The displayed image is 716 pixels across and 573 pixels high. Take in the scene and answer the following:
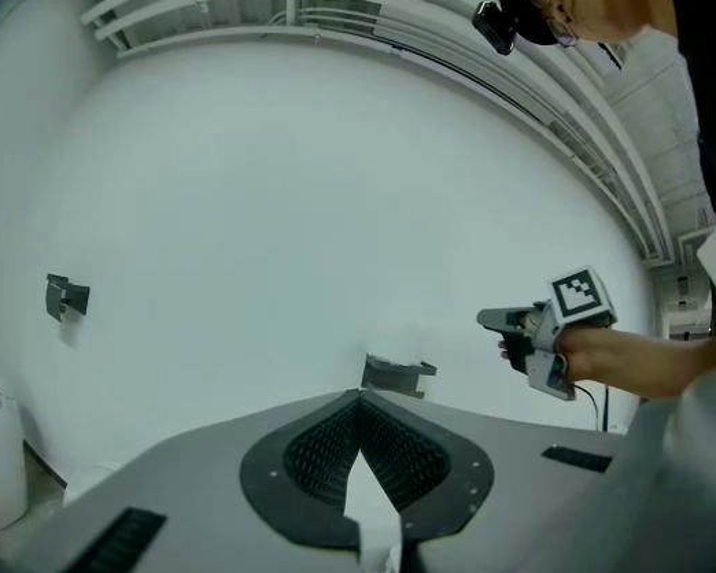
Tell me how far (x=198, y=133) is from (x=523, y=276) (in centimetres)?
137.3

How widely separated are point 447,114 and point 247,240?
3.473ft

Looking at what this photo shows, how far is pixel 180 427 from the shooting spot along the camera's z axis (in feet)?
1.334

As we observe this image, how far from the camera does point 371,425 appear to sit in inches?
3.66

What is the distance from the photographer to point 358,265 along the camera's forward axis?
22.98 inches

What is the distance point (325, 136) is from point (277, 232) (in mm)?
400

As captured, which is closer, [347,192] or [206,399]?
[206,399]

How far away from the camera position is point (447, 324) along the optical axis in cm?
61.7

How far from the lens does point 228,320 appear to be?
1.601 feet

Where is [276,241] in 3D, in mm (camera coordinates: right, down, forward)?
(-225, -125, 546)

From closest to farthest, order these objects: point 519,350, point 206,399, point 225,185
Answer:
point 519,350 → point 206,399 → point 225,185

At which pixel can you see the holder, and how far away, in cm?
[397, 372], 51.5 cm

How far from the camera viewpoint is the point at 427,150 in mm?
717

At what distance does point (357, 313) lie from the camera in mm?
562

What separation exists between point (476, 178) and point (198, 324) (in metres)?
1.113

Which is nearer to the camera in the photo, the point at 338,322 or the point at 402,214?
the point at 338,322

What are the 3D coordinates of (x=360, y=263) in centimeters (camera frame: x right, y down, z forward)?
(0.6, -6.5, 58.5)

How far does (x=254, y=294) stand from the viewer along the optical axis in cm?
51.2
